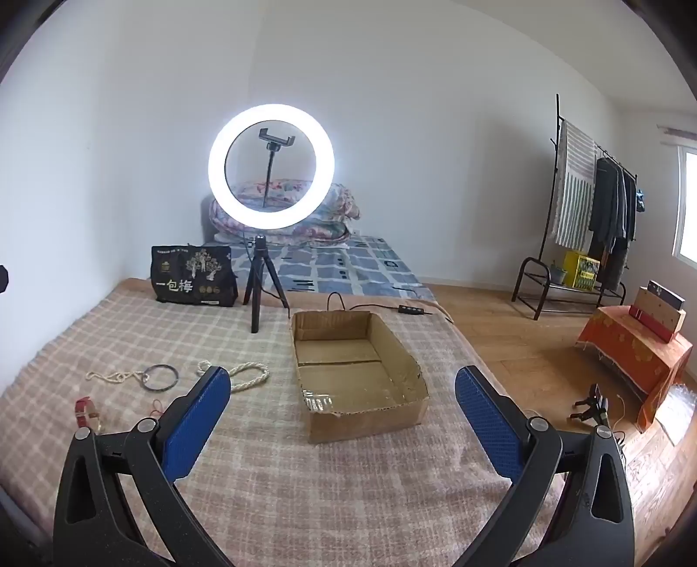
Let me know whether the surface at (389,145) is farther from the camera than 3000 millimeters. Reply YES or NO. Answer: NO
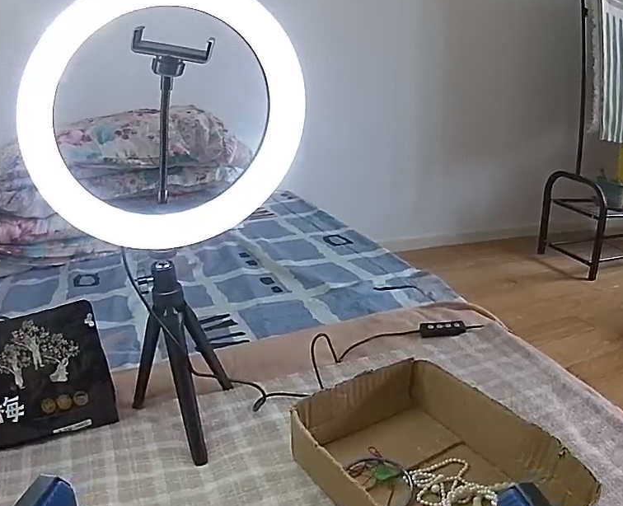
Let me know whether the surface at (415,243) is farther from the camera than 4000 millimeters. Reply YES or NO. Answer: NO
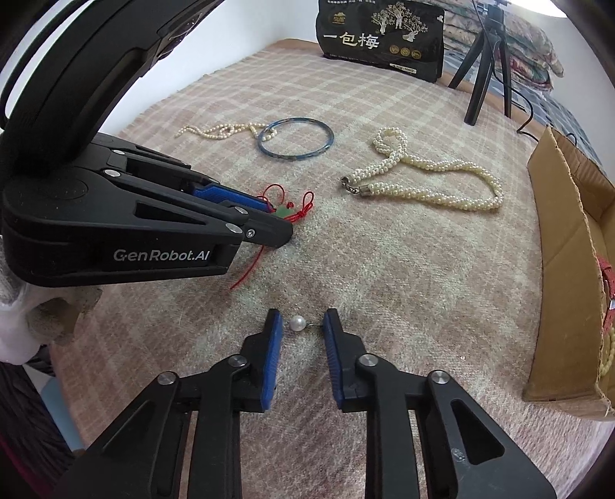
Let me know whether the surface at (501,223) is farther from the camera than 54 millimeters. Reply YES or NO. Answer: YES
